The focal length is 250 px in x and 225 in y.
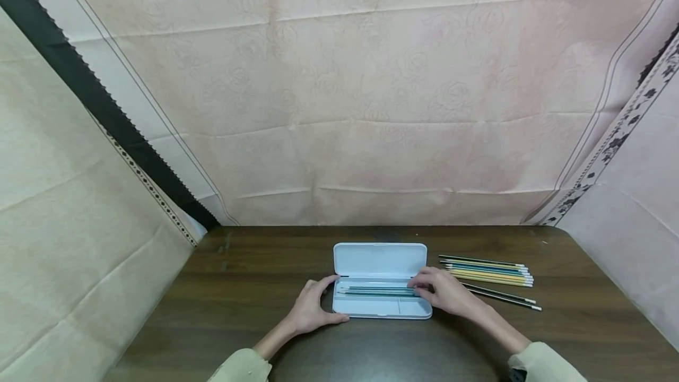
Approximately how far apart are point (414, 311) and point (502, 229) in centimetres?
38.5

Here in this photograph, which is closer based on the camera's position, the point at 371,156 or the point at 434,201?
the point at 371,156

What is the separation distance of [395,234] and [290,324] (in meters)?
0.370

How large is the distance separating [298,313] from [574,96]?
2.164 ft

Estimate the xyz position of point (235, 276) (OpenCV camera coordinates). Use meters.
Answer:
(-0.258, 0.228, 0.610)

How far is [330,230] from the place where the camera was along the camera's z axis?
0.727m

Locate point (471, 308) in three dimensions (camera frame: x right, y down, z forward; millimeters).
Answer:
(222, 222, 430)

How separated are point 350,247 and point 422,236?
0.781 ft

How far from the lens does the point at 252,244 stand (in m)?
0.702

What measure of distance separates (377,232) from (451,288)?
273 mm

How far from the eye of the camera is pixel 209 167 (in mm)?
572

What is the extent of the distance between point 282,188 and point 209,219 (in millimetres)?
290

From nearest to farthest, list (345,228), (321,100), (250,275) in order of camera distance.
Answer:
(321,100) → (250,275) → (345,228)

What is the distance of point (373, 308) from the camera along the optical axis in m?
0.514

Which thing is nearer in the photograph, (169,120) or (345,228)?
(169,120)

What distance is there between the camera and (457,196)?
1.970 feet

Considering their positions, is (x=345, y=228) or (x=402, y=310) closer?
(x=402, y=310)

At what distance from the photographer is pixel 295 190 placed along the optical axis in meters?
0.628

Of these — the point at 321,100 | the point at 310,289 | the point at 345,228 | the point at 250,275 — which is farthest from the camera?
the point at 345,228

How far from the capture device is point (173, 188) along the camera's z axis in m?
0.597

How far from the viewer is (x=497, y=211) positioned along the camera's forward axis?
0.643 meters

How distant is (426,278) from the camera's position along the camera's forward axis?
487 millimetres

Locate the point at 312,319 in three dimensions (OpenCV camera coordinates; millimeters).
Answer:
(-54, 264, 467)
